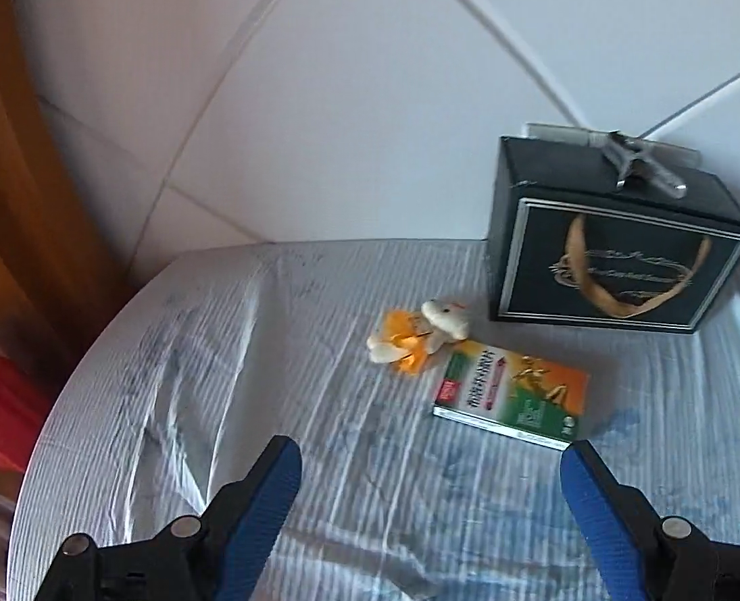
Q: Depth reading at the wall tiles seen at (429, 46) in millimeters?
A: 350 millimeters
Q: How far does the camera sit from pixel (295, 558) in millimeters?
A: 290 millimeters
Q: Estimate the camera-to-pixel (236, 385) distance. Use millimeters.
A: 411 millimeters
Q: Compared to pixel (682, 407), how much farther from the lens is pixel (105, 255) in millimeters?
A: 246 millimeters
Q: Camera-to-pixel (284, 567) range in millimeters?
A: 286 millimeters
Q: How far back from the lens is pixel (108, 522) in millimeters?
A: 314 millimeters
